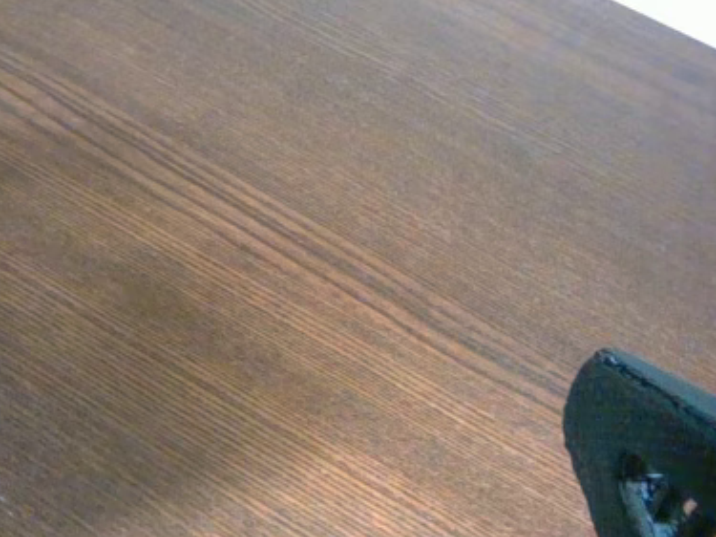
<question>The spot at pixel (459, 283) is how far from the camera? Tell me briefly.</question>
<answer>Its depth is about 34.9 centimeters.</answer>
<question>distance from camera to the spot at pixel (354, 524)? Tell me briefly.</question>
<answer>I'd estimate 23.9 centimeters.</answer>
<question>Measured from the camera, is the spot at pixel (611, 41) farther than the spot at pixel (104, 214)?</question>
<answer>yes</answer>
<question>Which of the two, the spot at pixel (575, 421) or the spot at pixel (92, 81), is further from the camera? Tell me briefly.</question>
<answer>The spot at pixel (92, 81) is further.</answer>
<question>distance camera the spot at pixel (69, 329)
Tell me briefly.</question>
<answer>24.6 centimeters, roughly.</answer>
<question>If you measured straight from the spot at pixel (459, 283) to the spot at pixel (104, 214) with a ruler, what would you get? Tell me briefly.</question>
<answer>Best guess: 19.1 centimeters.</answer>
